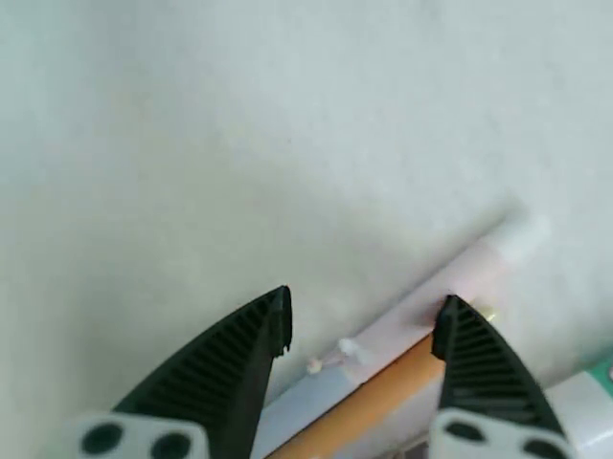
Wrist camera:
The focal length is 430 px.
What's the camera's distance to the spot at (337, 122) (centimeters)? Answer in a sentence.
The spot at (337, 122) has a depth from the camera of 16.3 centimeters.
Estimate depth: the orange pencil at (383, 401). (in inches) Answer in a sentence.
The z-distance from the camera to the orange pencil at (383, 401) is 6.4 inches.
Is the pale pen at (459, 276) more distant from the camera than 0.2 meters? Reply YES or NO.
NO
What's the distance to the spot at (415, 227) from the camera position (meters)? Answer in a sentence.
The spot at (415, 227) is at a depth of 0.164 meters.
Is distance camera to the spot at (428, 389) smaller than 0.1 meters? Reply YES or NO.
NO
